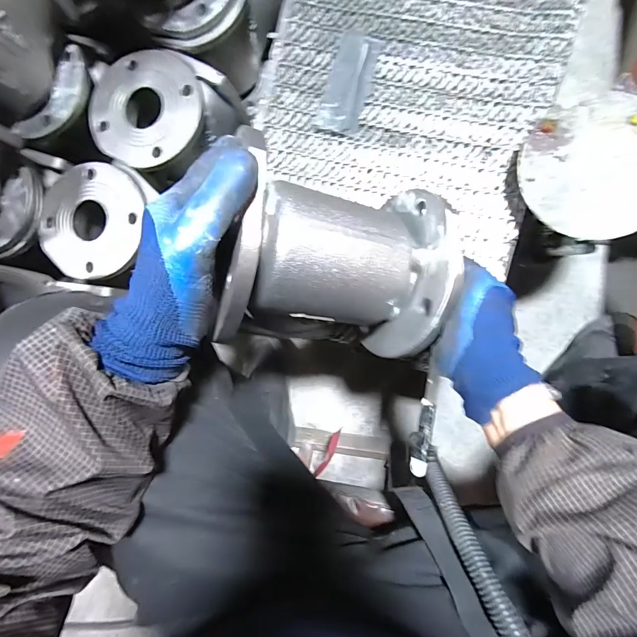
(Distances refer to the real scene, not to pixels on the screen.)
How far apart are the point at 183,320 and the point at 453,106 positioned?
45.8 cm

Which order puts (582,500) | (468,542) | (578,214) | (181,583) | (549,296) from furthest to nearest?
(549,296) → (578,214) → (468,542) → (181,583) → (582,500)

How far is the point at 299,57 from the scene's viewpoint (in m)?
0.479

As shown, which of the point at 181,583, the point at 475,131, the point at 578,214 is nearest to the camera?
the point at 181,583

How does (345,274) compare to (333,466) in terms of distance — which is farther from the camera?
(333,466)

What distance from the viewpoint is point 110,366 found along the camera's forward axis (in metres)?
0.200

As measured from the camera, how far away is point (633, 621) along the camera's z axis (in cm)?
18.8

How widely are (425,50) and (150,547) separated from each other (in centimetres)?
63.8

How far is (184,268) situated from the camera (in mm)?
191

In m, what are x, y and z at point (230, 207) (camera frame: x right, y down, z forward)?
(-0.051, -0.065, 0.198)

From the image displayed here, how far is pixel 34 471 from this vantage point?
19.3 cm

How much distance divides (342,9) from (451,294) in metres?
0.449

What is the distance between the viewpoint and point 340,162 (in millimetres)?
474

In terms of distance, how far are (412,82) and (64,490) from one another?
567 mm

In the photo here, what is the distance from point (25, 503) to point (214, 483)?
0.133m

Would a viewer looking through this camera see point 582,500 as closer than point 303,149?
Yes

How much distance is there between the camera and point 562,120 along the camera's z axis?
0.397 meters

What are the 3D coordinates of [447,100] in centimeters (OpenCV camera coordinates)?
(17.2, -29.1, 45.4)

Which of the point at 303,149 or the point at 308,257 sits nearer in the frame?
the point at 308,257

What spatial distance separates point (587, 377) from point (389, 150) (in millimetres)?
411

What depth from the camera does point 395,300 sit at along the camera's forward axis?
0.323 m

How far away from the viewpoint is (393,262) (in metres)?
0.303

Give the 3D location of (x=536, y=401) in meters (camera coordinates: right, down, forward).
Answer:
(0.161, 0.061, 0.251)
